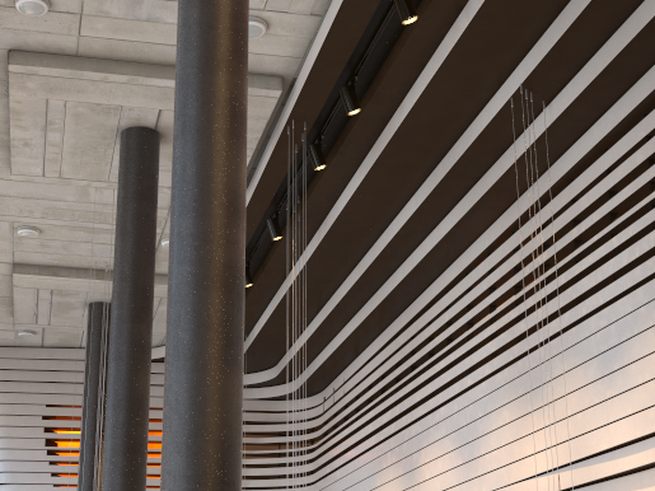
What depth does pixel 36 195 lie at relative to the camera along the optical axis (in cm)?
1204

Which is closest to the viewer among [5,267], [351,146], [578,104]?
[578,104]

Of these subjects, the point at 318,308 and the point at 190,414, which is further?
the point at 318,308

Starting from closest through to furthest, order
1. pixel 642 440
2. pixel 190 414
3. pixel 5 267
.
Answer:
pixel 190 414 → pixel 642 440 → pixel 5 267

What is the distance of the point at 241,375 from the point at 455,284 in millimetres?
7197

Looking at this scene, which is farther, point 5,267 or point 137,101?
point 5,267

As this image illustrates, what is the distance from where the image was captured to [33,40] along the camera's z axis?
910 cm

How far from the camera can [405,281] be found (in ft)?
41.5

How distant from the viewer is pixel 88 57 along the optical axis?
369 inches

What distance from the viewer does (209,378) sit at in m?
5.07

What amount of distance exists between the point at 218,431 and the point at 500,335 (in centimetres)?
591

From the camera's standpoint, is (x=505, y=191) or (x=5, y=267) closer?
(x=505, y=191)

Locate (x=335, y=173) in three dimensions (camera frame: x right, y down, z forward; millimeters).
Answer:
(65, -704, 11212)

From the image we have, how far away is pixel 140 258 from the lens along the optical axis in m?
9.84

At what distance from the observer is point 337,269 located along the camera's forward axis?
13.3 meters

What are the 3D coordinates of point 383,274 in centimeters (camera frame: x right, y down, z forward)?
(62, 33, 1293)

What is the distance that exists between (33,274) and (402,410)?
4.97m

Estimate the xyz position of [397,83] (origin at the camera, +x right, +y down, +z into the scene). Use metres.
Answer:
(0.57, -1.34, 9.56)

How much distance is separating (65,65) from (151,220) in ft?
5.27

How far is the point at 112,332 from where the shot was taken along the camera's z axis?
9.64m

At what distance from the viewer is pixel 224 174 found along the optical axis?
545 centimetres

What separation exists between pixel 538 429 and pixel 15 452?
1034cm

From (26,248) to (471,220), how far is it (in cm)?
569
